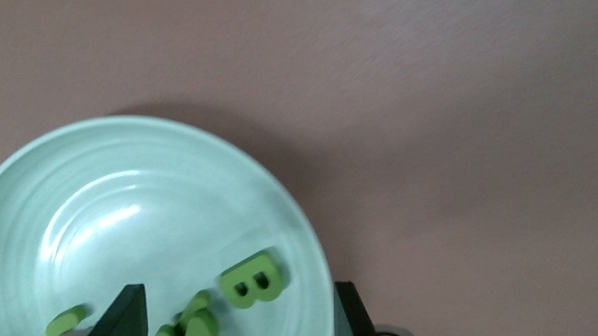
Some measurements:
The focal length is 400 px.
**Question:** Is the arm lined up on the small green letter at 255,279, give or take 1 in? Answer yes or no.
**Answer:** yes

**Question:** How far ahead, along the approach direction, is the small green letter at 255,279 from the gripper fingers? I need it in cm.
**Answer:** 4.5 cm

